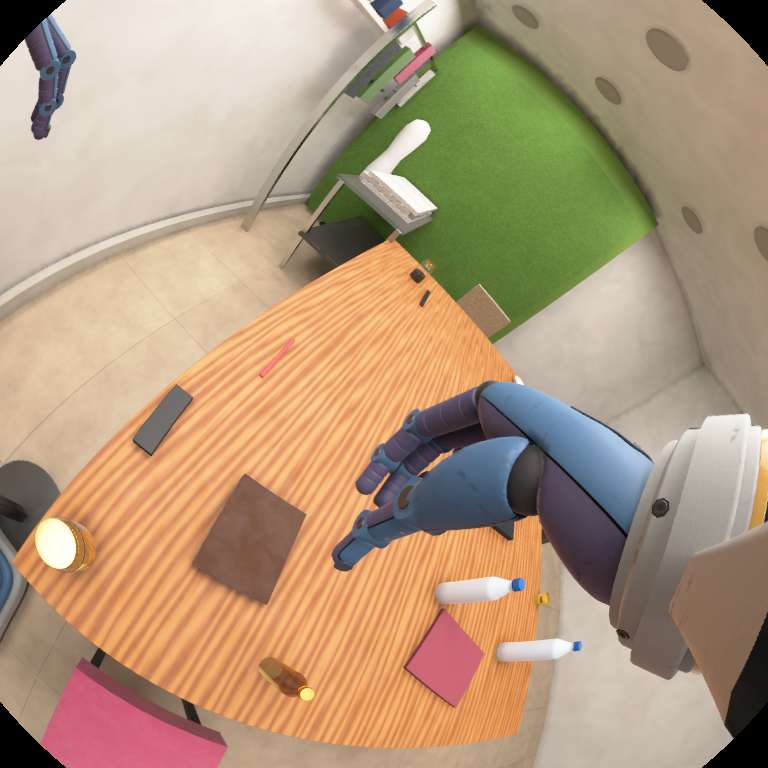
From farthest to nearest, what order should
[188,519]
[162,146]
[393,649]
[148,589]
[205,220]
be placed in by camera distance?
[205,220]
[162,146]
[393,649]
[188,519]
[148,589]

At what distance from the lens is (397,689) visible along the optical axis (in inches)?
18.24

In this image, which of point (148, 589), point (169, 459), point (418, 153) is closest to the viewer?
point (148, 589)

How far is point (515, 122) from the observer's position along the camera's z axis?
1812mm

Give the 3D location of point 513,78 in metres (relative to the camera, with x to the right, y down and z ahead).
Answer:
(1.180, -2.785, 1.523)

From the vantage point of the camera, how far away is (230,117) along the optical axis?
1.15 metres

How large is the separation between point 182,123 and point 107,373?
1373mm

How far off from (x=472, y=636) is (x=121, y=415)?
5.254 feet

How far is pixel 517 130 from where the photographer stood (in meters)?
1.86

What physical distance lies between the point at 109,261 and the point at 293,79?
1.65 m

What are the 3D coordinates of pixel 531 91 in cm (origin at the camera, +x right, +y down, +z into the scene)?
(134.2, -266.0, 155.3)

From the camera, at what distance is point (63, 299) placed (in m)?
0.87

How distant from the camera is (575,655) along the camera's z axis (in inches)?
69.26

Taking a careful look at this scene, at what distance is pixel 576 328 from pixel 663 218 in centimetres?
181.8

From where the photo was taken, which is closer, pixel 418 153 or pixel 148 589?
pixel 148 589

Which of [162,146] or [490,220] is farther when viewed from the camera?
[490,220]

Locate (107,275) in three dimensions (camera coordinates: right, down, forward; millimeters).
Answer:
(-1575, -618, 1114)

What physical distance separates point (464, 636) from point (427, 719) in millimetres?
292

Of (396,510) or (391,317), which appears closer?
(396,510)

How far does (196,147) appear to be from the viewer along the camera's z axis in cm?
116.5

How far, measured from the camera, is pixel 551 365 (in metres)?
3.63

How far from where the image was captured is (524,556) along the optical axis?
108.2 centimetres

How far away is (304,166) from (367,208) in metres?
0.81
